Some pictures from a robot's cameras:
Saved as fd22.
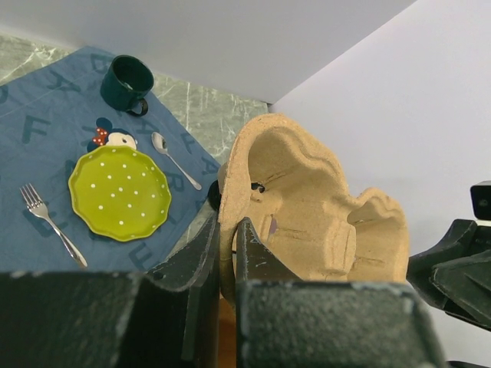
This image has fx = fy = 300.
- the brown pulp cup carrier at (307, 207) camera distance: 0.202 m
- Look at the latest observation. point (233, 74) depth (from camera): 0.869 m
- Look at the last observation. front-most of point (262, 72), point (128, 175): Point (128, 175)
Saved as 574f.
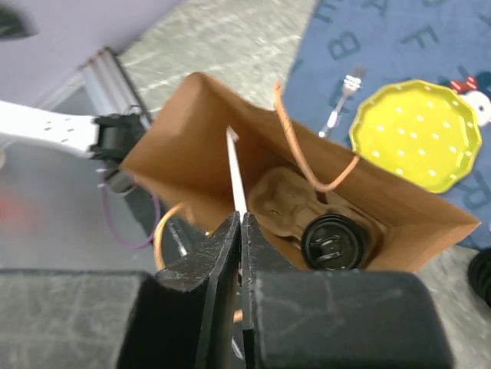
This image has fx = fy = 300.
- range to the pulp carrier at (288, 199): 0.534 m
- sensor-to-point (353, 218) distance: 0.478 m
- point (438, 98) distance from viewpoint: 0.504 m
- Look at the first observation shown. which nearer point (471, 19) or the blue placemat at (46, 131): The blue placemat at (46, 131)
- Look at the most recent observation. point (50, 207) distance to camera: 0.689 m
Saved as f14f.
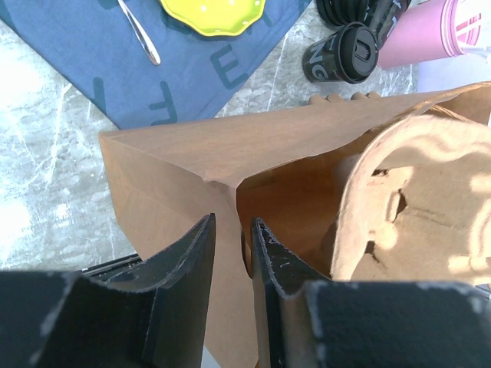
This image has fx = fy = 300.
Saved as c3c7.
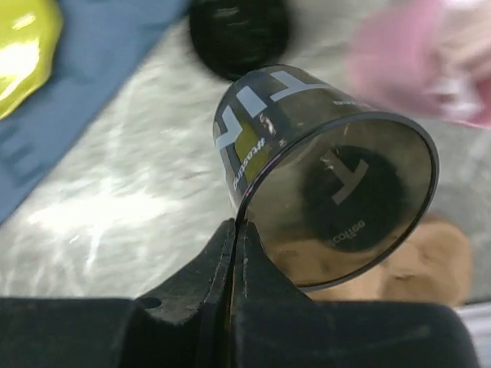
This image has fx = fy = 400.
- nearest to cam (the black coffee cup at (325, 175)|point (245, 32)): The black coffee cup at (325, 175)
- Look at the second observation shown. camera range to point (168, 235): 0.602 m
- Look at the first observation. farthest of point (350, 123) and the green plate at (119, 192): Point (350, 123)
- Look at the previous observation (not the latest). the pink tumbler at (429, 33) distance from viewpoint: 0.524 m
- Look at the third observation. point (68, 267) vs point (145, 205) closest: Point (145, 205)
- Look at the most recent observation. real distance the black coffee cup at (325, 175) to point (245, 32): 0.175 m
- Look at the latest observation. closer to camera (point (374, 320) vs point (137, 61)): Point (374, 320)
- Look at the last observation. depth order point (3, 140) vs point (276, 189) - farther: Point (3, 140)
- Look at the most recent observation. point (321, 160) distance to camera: 0.206 m
